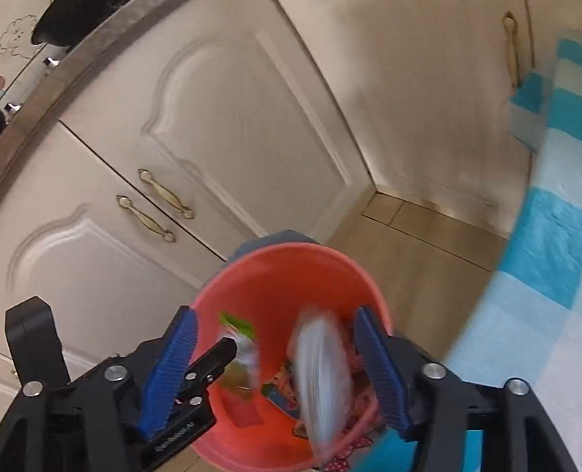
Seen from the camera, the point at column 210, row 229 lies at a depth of 55.4 centimeters.
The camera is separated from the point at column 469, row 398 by 6.9 centimeters.
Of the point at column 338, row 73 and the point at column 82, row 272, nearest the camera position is the point at column 82, row 272.
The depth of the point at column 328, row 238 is 79.7 centimeters.
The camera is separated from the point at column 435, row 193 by 66.6 centimeters.
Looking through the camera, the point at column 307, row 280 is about 32.7 centimeters away.
